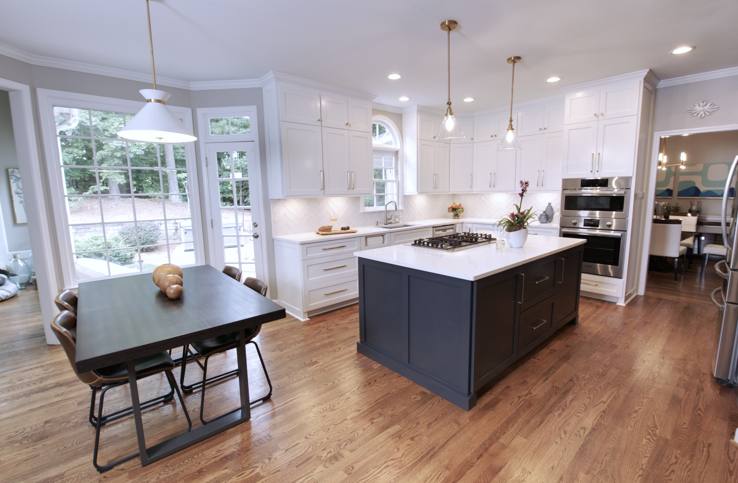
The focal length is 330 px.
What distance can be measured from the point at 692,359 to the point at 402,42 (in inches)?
142

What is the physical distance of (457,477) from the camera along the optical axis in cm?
167

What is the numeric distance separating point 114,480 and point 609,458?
2585mm

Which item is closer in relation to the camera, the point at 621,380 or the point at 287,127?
the point at 621,380

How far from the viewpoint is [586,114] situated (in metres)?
4.10

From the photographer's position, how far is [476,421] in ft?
6.82

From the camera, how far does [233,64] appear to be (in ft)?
10.7

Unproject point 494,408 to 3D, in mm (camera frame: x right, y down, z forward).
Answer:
(831, 1106, 2197)

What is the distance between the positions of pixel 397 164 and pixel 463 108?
1352 mm

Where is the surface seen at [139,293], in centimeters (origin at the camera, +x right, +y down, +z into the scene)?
(-162, 36, 233)

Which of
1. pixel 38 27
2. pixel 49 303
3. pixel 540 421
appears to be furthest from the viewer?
pixel 49 303

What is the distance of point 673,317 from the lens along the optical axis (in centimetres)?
364

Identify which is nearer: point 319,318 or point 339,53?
point 339,53

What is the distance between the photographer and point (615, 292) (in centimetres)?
410

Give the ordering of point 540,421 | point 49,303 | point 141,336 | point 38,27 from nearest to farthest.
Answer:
point 141,336 → point 540,421 → point 38,27 → point 49,303

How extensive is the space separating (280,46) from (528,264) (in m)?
2.76

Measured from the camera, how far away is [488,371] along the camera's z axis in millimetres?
2299

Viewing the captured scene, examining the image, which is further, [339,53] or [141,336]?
[339,53]

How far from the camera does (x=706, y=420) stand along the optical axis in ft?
6.69

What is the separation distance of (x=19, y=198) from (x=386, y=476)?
677 cm

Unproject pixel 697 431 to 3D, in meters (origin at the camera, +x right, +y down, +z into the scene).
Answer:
(1.94, 1.12, 1.95)

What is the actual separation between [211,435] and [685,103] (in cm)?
576

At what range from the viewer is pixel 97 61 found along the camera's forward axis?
123 inches
